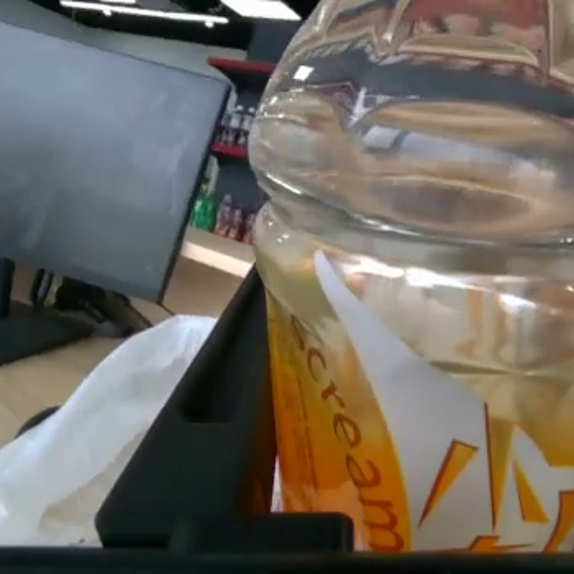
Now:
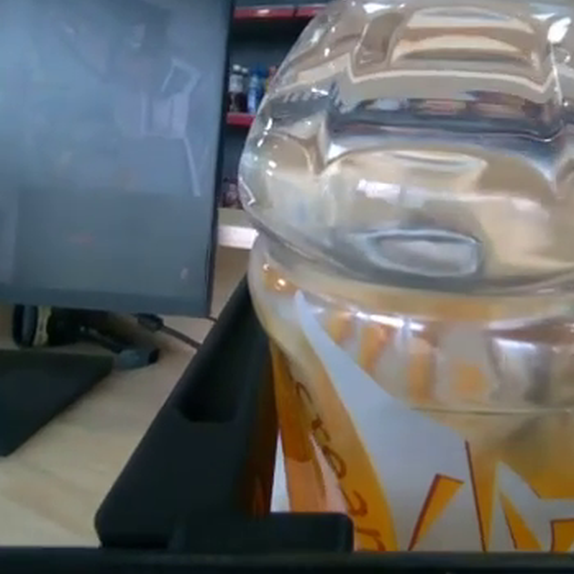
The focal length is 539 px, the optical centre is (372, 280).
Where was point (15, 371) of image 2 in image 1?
[23, 318]
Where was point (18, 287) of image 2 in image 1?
[39, 255]
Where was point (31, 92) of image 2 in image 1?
[81, 126]
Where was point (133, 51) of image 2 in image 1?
[154, 111]
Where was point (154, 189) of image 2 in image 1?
[144, 206]
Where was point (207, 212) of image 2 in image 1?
[176, 228]
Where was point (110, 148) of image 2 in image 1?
[122, 172]
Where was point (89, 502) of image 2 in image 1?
[33, 406]
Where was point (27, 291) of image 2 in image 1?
[44, 258]
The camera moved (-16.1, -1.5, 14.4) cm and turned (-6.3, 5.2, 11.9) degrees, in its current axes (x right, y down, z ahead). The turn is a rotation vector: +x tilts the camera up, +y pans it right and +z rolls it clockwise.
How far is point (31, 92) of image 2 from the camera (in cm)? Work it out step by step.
In image 1: (81, 126)
Lens distortion: small
Without the rotation = (81, 126) rotated by (6.3, -5.2, -11.9) degrees = (-32, 124)
Disparity in x = -32 - 31 = -63 px
Pixels from centre = -32 - 372 = -404 px
Depth = (focal length * move right - pixels from centre * move ahead) / disparity = (539 * (-16.1) - (-404) * 14.4) / (-63) = (-8677.9 - (-5817.6)) / (-63) = -2860.3 / (-63) = 45.4 cm
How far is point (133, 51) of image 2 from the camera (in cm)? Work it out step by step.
In image 1: (154, 111)
Lens distortion: small
Without the rotation = (154, 111) rotated by (6.3, -5.2, -11.9) degrees = (45, 93)
Disparity in x = 45 - 133 = -88 px
Pixels from centre = 45 - 372 = -327 px
Depth = (focal length * move right - pixels from centre * move ahead) / disparity = (539 * (-16.1) - (-327) * 14.4) / (-88) = (-8677.9 - (-4708.8)) / (-88) = -3969.1 / (-88) = 45.1 cm
